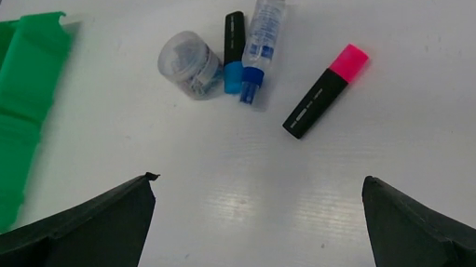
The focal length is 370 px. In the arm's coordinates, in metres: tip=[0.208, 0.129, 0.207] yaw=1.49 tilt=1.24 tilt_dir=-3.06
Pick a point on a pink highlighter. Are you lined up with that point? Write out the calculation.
Pink highlighter: pixel (326, 90)
Where the gripper would land, going straight down: (363, 228)
Gap right in the picture ≈ -0.021 m
Gap up in the picture ≈ 0.128 m
Picture right, in the arm's axes = (cos(yaw), sin(yaw)) = (cos(1.49), sin(1.49)) = (0.081, 0.997)
Picture up, in the arm's axes = (-sin(yaw), cos(yaw)) = (-0.997, 0.081)
Move = gap right * picture right + gap up * picture up = -0.021 * (0.081, 0.997) + 0.128 * (-0.997, 0.081) = (-0.129, -0.011) m
New position = tip + move = (0.208, 0.129) + (-0.129, -0.011) = (0.079, 0.118) m
Length of the move = sqrt((-0.129)^2 + (-0.011)^2) = 0.129 m
Lined up (within 0.02 m)? 0.129 >= 0.02, so no
